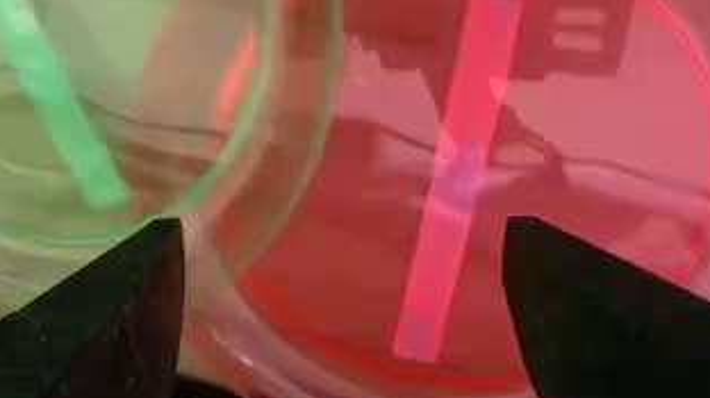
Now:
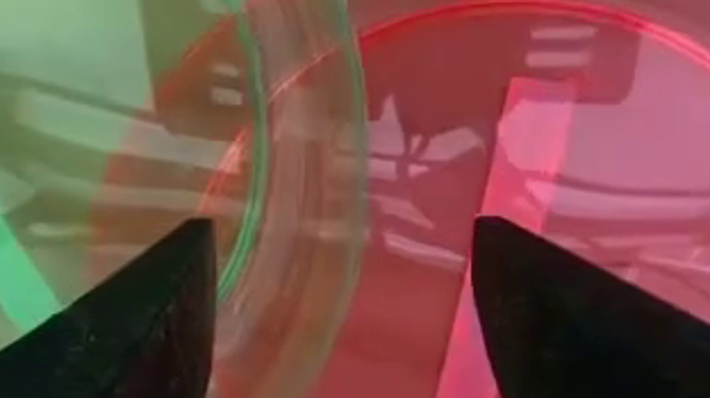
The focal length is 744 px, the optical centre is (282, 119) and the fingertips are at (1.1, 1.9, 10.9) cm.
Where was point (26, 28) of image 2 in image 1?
out of view
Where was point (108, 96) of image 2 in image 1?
[150, 2]
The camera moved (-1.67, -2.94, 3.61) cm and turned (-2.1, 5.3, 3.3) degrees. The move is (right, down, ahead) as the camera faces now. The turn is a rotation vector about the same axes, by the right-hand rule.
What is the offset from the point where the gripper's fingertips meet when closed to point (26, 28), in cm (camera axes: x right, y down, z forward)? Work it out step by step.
Same point in image 1: out of view, so can't triangulate
Estimated depth ≈ 13.9 cm
Right of the camera = (x - centre x) × depth / focal length = (26 - 282) × 13.9 / 744 = -4.8 cm
Down from the camera = (y - centre y) × depth / focal length = (28 - 119) × 13.9 / 744 = -1.7 cm
From the fingertips = (right, down, depth) - fingertips = (-4.8, -1.7, 13.9) - (1.1, 1.9, 10.9) = (-5.9, -3.6, 3.0) cm
Between the fingers? no
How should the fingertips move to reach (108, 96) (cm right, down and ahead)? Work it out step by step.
Same point in image 1: (150, 2)
Lens distortion: small
Corrected for the turn = (150, 2) rotated by (2.1, -5.3, -3.3) degrees = (69, -19)
Parallax in y = -19 - 96 = -115 px
Pixels from centre = -19 - 119 = -138 px
Depth = (focal length × move down - pixels from centre × move ahead) / parallax = (744 × (-2.94) - (-138) × 3.61) / (-115) = (-2187.36 - (-498.18)) / (-115) = -1689.18 / (-115) = 14.7 cm
Right of the camera = (x - centre x) × depth / focal length = (108 - 282) × 14.7 / 744 = -3.4 cm
Down from the camera = (y - centre y) × depth / focal length = (96 - 119) × 14.7 / 744 = -0.5 cm
From the fingertips = (right, down, depth) - fingertips = (-3.4, -0.5, 14.7) - (1.1, 1.9, 10.9) = (-4.5, -2.4, 3.8) cm
Between the fingers? no
